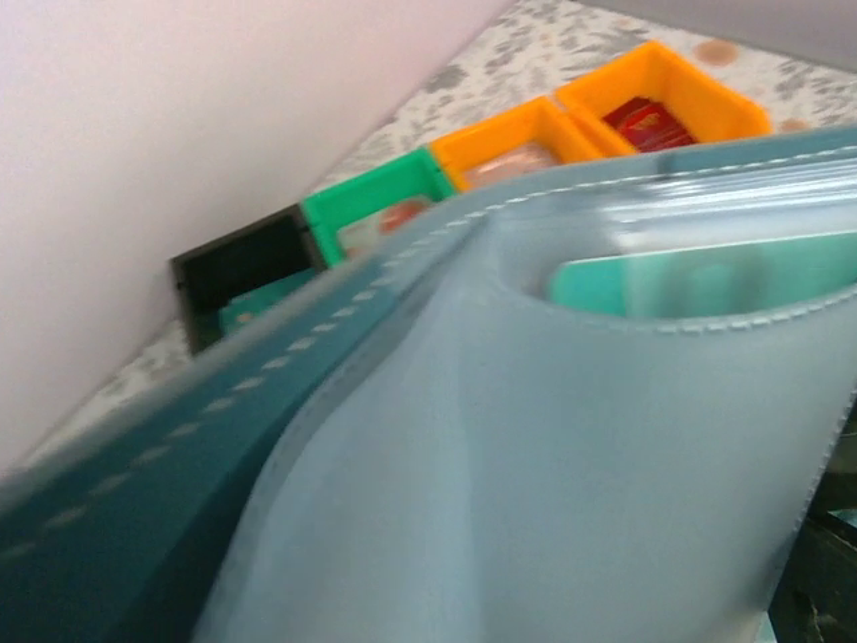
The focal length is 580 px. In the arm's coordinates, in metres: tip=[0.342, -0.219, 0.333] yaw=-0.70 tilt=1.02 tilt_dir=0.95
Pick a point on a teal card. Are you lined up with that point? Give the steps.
Teal card: pixel (737, 276)
Spot straight below the gripper: (488, 529)
Error right in the image ≈ 0.037 m
Error up in the image ≈ 0.022 m
Image right, in the arm's axes = (cos(yaw), sin(yaw)) = (cos(-0.70), sin(-0.70)) = (0.765, -0.644)
Image up, in the arm's axes = (-sin(yaw), cos(yaw)) = (0.644, 0.765)
Move = error right · image right + error up · image up = 0.037 · (0.765, -0.644) + 0.022 · (0.644, 0.765) = (0.042, -0.007) m
New position = tip + move = (0.342, -0.219) + (0.042, -0.007) = (0.384, -0.226) m
Distance to move = √(0.042² + (-0.007)²) = 0.043 m
Lined up (within 0.02 m)? 0.043 ≥ 0.02, so no
